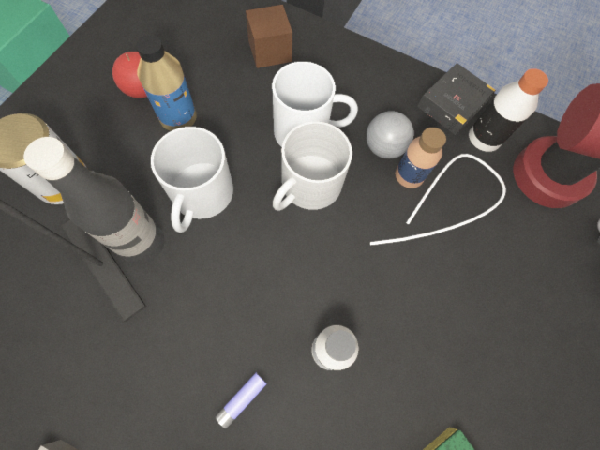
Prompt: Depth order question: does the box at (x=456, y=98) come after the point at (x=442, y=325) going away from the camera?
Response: Yes.

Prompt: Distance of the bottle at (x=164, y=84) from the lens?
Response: 0.496 meters.

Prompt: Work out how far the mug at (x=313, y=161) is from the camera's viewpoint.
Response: 0.576 meters.

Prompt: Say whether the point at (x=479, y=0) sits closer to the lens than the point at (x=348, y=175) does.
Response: No.

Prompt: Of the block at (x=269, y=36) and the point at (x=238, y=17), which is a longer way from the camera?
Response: The point at (x=238, y=17).

